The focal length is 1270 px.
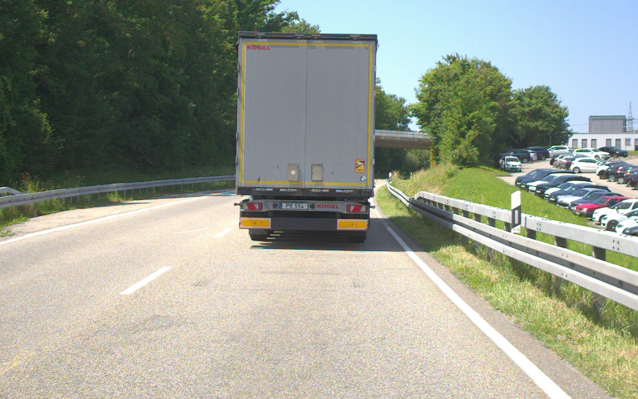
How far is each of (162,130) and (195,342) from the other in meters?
65.3

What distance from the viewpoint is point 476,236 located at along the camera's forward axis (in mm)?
21587

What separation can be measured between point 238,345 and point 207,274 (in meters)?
7.62

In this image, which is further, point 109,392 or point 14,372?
point 14,372

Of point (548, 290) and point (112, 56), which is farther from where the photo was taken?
point (112, 56)

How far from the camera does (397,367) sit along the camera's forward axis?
33.8 feet

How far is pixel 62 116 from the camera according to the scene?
2288 inches

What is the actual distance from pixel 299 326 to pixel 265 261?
875 centimetres

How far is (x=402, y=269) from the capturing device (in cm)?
2044

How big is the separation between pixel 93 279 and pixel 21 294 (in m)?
2.18

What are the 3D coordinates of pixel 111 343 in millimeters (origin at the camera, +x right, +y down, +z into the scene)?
(-1860, 1283, 11355)

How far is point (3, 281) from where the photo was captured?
56.9 feet

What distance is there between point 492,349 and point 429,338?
0.87 metres

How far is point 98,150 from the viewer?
202 ft

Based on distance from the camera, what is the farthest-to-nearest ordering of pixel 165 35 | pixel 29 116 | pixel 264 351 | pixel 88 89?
pixel 165 35 > pixel 88 89 > pixel 29 116 > pixel 264 351

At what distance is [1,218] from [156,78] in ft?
114

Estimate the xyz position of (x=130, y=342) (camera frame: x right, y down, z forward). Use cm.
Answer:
(-169, 127, 1140)

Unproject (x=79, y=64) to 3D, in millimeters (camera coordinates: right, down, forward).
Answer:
(-11143, -6247, 59080)

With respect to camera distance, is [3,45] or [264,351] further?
[3,45]

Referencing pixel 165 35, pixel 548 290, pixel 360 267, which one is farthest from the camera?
pixel 165 35

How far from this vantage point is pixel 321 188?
22.8 m

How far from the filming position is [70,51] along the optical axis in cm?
5794

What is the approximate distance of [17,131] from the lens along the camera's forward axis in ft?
155
